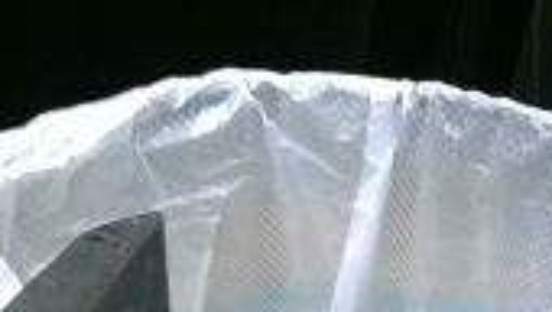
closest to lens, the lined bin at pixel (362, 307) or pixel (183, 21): the lined bin at pixel (362, 307)
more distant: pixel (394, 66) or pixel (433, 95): pixel (394, 66)
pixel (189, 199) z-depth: 26 centimeters
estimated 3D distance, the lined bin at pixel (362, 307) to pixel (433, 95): 9 centimeters
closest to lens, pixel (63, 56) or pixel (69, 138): pixel (69, 138)
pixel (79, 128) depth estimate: 23 centimeters
